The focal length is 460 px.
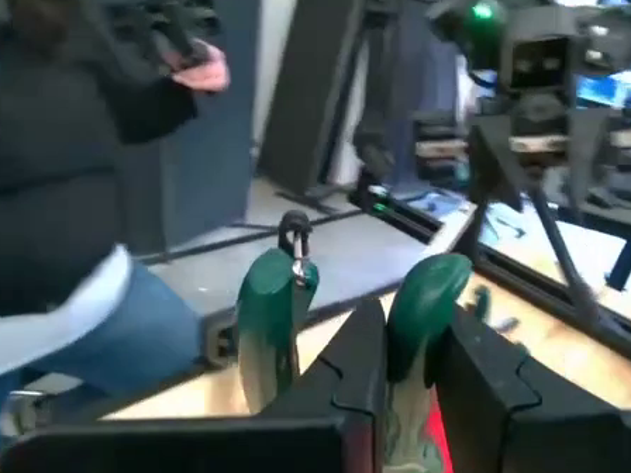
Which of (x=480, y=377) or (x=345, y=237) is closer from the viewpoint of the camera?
(x=480, y=377)

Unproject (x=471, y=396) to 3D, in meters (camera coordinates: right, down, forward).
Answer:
(0.026, 0.026, 0.072)

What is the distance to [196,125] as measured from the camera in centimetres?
213.9

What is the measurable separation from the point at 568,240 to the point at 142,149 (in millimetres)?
1792

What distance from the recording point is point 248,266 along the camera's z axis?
2254 mm

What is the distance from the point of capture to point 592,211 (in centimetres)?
89.5

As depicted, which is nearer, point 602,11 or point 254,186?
point 602,11

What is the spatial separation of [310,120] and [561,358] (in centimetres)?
258.8

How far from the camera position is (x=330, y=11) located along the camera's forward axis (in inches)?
105.07

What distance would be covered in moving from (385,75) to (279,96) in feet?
7.539

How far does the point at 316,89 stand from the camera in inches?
113.16

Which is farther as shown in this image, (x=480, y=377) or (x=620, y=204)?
(x=620, y=204)

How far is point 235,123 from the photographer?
2.336 meters

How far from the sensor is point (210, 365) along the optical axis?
47.6cm

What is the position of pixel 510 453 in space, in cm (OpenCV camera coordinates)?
(2.6, 2.9, 5.8)

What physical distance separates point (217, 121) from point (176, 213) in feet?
1.553

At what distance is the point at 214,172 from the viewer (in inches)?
92.21

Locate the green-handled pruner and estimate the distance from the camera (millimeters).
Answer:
(413, 323), 85 millimeters
